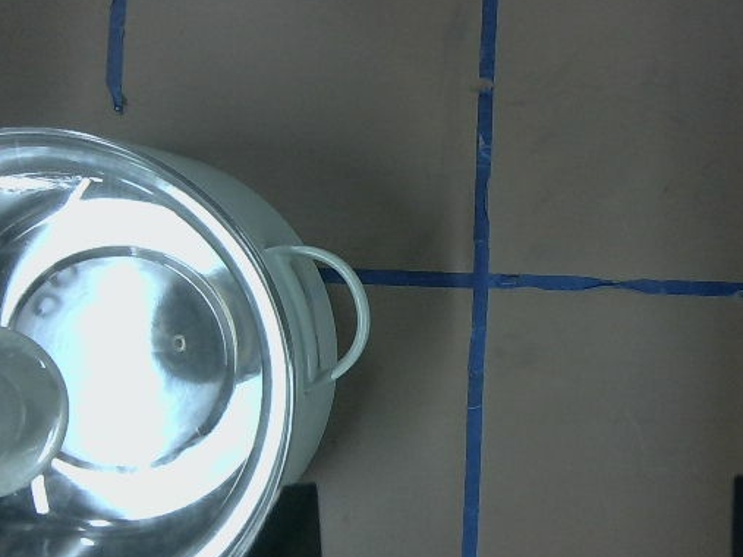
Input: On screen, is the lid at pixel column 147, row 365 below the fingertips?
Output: no
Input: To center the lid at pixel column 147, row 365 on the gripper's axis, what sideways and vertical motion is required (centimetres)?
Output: left 20.5 cm; down 3.9 cm
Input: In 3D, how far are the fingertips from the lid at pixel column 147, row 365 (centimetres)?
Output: 31.9 cm
